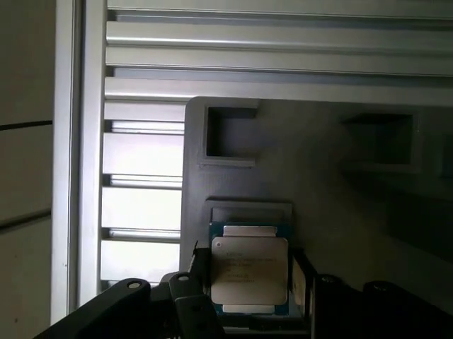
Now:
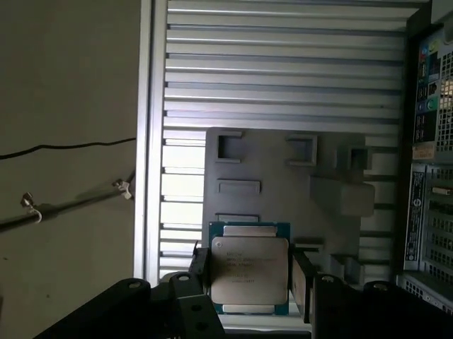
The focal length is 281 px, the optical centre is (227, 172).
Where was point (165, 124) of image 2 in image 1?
[108, 93]
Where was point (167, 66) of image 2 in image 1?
out of view
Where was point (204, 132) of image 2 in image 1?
[182, 106]
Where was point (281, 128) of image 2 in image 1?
[331, 100]
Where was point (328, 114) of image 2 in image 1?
[424, 73]
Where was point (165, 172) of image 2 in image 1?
[109, 184]
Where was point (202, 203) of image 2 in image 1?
[179, 243]
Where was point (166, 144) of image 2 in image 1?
[111, 130]
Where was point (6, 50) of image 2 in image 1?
out of view
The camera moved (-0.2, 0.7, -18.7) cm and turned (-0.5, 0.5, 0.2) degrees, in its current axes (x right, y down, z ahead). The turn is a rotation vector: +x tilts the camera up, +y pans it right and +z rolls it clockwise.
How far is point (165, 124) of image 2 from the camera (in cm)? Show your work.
In image 1: (108, 93)
Lens distortion: small
With the camera's turn undone = (108, 93) rotated by (0.5, -0.5, -0.2) degrees = (105, 90)
Disparity in x = 105 - 165 = -60 px
Pixels from centre = 105 - 227 = -122 px
Depth = (focal length * move right - pixels from centre * move ahead) / disparity = (281 * (-0.2) - (-122) * (-18.7)) / (-60) = (-56.2 - 2281.4) / (-60) = -2337.6 / (-60) = 39.0 cm
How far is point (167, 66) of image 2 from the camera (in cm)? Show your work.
In image 1: out of view, so can't triangulate
Depth ≈ 38.5 cm
